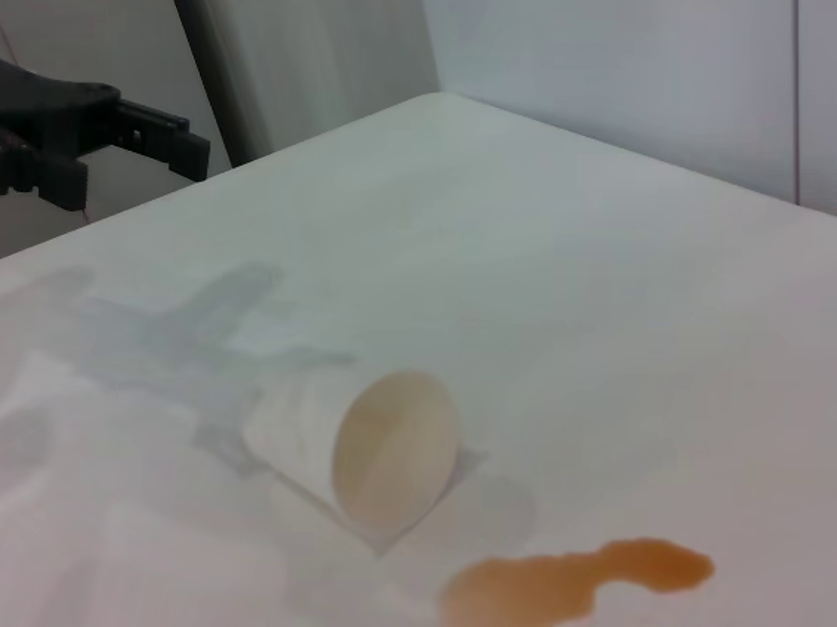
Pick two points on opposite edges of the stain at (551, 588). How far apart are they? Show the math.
True size ≈ 10.7 cm
Edges: (441, 604), (713, 565)
Size in the image = √((713 − 441)² + (604 − 565)²) = 275 px
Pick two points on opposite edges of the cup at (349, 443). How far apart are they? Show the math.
True size ≈ 7.5 cm
Edges: (312, 493), (404, 371)
Size in the image = √((404 − 312)² + (493 − 371)²) = 153 px
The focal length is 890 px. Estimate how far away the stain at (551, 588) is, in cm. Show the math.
Depth = focal length × true size ÷ size in the image = 890 × 10.7 ÷ 275 = 34.6 cm
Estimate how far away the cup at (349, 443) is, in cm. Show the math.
Depth = focal length × true size ÷ size in the image = 890 × 7.5 ÷ 153 = 43.6 cm
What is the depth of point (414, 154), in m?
0.784
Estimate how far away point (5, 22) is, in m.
1.972
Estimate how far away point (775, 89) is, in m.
0.553
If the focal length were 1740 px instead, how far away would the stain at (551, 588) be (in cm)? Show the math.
Depth = focal length × true size ÷ size in the image = 1740 × 10.7 ÷ 275 = 67.7 cm
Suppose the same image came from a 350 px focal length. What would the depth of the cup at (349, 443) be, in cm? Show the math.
Depth = focal length × true size ÷ size in the image = 350 × 7.5 ÷ 153 = 17.2 cm
